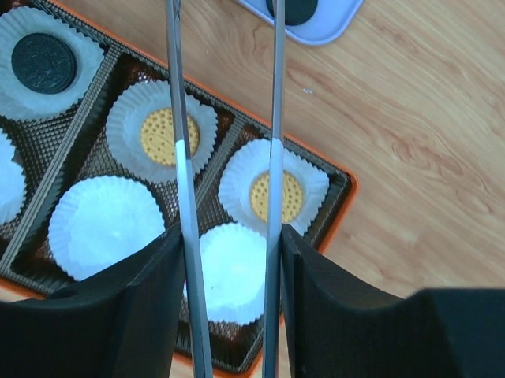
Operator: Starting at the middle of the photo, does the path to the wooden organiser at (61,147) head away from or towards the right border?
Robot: Away from
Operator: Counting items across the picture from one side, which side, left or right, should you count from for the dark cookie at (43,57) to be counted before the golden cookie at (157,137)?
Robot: Left
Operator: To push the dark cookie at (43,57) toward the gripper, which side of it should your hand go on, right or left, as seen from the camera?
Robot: Left
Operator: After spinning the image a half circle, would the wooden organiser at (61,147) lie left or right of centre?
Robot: Right
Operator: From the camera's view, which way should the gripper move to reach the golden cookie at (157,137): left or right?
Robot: Left
